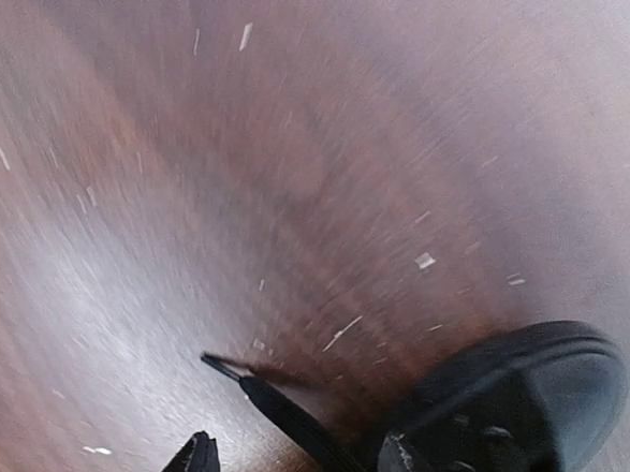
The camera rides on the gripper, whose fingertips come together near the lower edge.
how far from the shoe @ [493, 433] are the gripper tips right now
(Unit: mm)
65 mm.
